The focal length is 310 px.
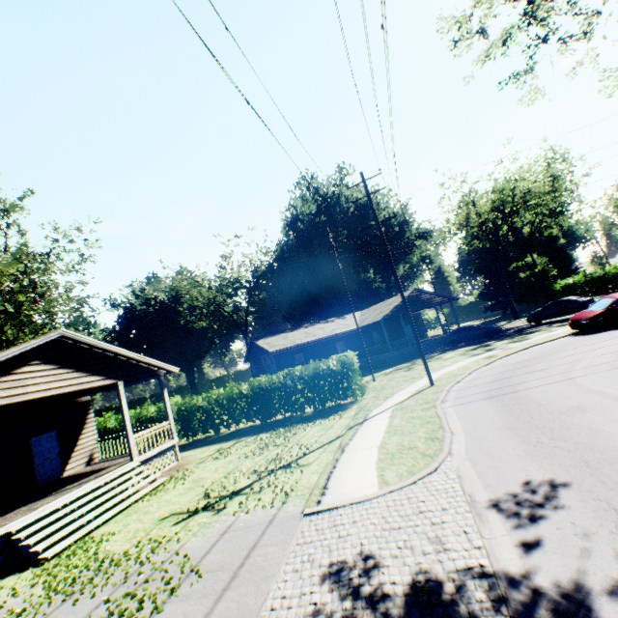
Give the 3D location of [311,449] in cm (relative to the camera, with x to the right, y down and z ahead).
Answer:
(9, 511, 1124)

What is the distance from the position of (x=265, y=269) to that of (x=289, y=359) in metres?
20.4

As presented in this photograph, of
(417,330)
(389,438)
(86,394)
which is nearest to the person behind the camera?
(389,438)

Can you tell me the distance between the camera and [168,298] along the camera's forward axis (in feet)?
201

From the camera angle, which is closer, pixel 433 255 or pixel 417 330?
pixel 417 330

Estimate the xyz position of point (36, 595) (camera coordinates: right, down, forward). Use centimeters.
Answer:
(-592, 621, 670)

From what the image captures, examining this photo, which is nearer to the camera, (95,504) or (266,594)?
(266,594)

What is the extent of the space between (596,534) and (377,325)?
32.5 meters

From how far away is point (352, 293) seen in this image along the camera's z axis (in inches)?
1811

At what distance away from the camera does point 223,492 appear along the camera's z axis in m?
9.52

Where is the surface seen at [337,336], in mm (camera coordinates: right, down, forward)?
(3126, 3020, 33906)

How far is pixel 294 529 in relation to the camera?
6367mm

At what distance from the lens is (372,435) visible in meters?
10.6

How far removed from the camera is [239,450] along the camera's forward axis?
14.1 meters

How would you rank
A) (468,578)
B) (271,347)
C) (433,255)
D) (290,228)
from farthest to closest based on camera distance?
1. (433,255)
2. (290,228)
3. (271,347)
4. (468,578)

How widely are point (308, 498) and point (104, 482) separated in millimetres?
8976

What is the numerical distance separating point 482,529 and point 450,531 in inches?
18.5

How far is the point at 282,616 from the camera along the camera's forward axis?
168 inches

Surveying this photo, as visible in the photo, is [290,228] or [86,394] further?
[290,228]

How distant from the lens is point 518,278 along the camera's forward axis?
51281 millimetres

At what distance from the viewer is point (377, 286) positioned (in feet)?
152

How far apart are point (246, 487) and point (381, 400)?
818 cm

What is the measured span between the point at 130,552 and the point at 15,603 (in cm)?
221
